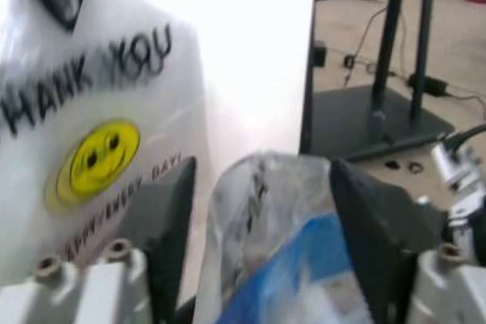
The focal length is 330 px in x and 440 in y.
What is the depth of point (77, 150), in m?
0.40
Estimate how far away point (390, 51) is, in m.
1.41
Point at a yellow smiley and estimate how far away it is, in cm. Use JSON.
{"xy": [99, 158], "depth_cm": 42.4}
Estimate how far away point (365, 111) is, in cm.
135.4
